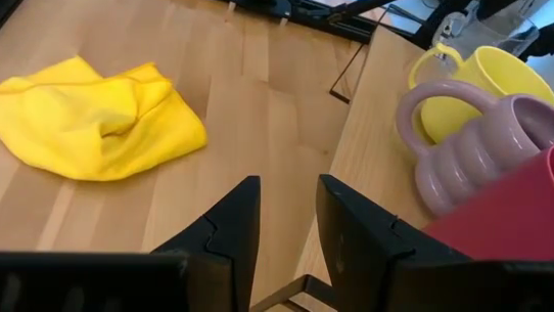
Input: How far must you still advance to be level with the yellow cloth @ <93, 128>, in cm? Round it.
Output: about 22 cm
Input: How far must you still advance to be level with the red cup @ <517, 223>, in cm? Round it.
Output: about 5 cm
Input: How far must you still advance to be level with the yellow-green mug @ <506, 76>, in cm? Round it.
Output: about 24 cm
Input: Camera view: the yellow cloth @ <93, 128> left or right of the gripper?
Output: left
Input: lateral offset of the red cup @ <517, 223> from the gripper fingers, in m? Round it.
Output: right: 0.13 m
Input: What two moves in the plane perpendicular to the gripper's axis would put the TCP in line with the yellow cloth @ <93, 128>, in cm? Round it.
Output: left: 18 cm; down: 6 cm
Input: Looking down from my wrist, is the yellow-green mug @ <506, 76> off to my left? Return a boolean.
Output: false
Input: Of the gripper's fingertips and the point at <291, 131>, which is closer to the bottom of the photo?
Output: the gripper's fingertips
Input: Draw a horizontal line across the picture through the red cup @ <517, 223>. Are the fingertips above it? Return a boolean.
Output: true
